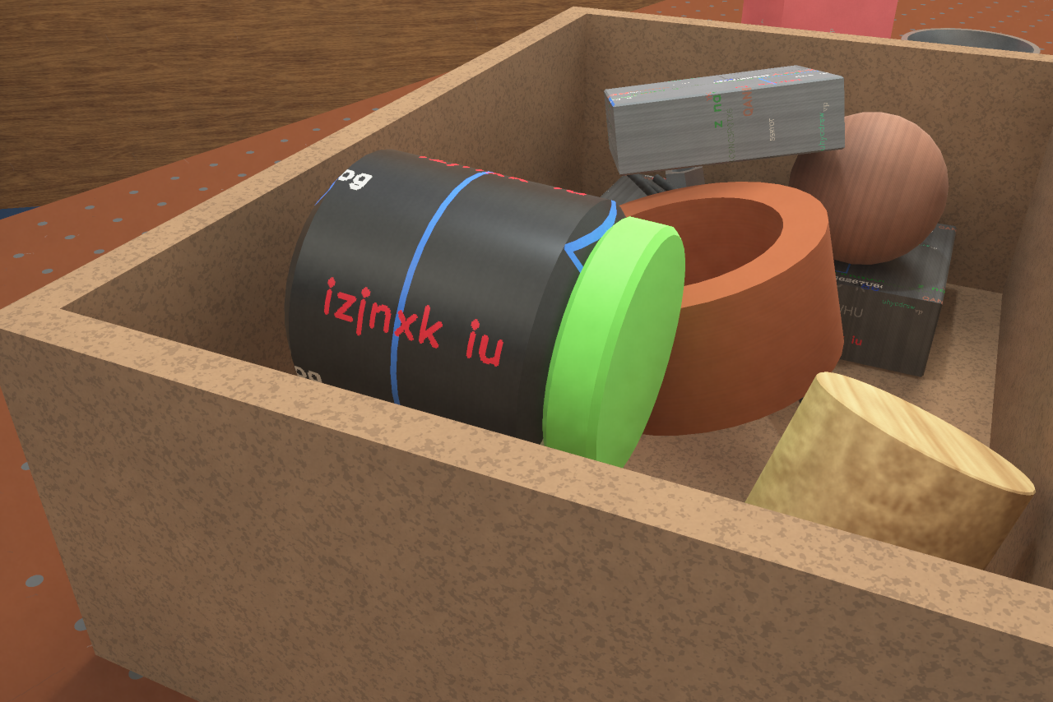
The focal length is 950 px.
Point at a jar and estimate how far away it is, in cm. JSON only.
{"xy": [487, 302], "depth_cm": 23.7}
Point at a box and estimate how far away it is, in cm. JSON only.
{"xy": [725, 119], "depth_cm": 37.4}
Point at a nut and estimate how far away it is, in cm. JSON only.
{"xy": [685, 177], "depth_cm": 49.1}
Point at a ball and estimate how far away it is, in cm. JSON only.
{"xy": [877, 187], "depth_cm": 38.9}
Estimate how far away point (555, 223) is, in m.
0.24
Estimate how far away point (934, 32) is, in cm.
52.0
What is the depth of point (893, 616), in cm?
15.8
